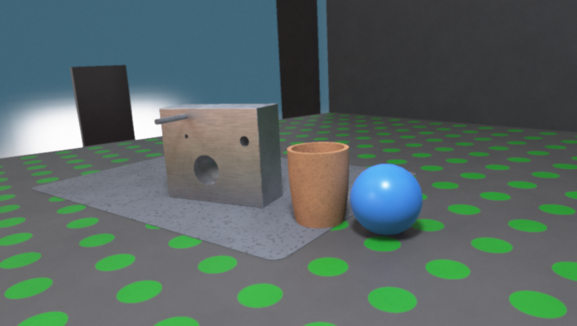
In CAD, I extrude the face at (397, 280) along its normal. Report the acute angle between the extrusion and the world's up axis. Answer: roughly 0°
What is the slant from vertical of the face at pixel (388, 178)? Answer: roughly 51°
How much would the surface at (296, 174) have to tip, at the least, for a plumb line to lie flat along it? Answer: roughly 2°
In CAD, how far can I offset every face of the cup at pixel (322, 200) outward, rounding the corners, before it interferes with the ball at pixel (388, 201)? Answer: roughly 8 millimetres
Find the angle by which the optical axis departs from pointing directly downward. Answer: roughly 77°
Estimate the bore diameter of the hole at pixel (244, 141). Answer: roughly 10 millimetres
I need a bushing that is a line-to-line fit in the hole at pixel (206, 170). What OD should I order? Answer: roughly 32 millimetres
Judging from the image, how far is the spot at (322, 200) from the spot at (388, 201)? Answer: roughly 59 millimetres
